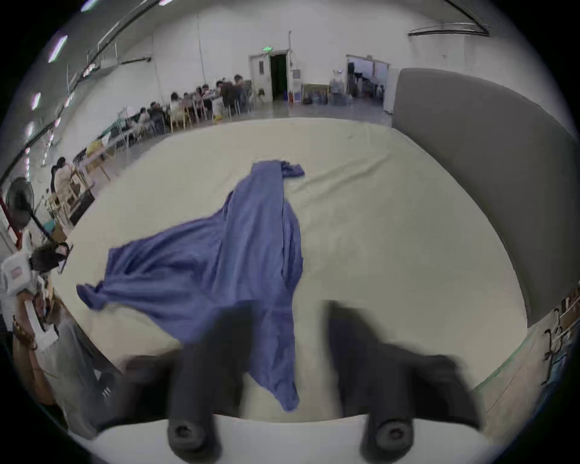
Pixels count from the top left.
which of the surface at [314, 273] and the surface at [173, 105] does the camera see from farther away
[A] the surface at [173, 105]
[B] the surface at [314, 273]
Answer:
A
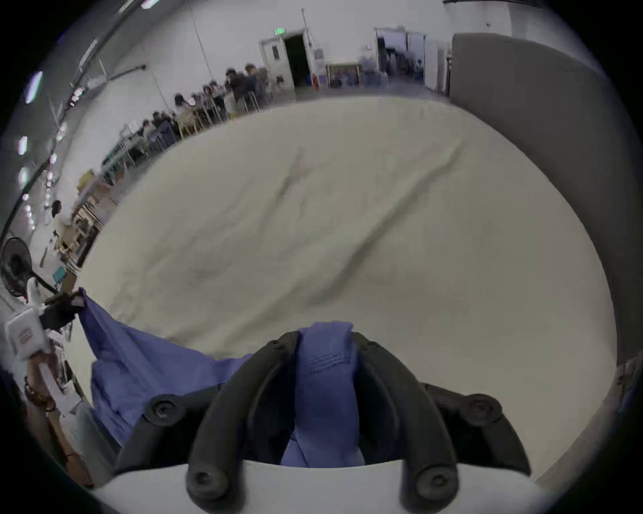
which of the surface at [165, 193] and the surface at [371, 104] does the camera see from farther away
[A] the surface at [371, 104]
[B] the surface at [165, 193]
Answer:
A
